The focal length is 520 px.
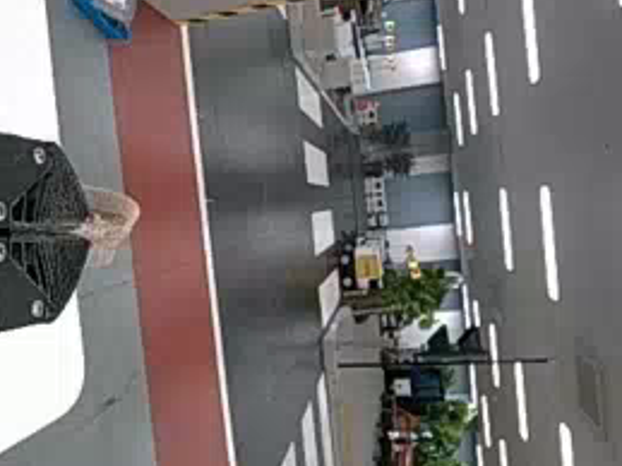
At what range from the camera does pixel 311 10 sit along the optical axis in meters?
6.826

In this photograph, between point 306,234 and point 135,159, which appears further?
point 306,234

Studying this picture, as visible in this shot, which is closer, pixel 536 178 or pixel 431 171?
pixel 536 178

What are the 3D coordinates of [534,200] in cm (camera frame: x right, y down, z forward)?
(266.4, -39.3, 650.7)

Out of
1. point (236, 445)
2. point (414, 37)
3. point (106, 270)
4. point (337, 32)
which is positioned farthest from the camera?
point (414, 37)

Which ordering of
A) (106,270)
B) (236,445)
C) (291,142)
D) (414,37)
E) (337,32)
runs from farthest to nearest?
1. (414,37)
2. (337,32)
3. (291,142)
4. (236,445)
5. (106,270)

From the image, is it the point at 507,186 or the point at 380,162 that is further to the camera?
the point at 380,162

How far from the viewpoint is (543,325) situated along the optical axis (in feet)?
21.675

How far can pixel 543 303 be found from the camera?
21.392 feet

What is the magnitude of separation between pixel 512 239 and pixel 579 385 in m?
2.990

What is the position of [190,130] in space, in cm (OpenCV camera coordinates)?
(-70.2, -59.4, 297.7)

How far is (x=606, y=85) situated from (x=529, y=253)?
3267 millimetres

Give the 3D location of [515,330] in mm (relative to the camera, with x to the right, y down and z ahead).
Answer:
(3162, 1518, 8444)

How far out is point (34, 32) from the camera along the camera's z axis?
0.454 meters

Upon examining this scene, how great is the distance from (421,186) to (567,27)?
26.852 feet

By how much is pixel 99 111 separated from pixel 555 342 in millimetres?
5726

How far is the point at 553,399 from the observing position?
21.040ft

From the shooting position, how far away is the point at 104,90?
2064mm

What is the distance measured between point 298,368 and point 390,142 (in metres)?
8.882

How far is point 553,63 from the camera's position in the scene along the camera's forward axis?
5.354 m

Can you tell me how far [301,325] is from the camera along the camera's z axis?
5.400m

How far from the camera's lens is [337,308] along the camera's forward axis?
8.034 metres

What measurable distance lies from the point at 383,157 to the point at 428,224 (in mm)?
1989
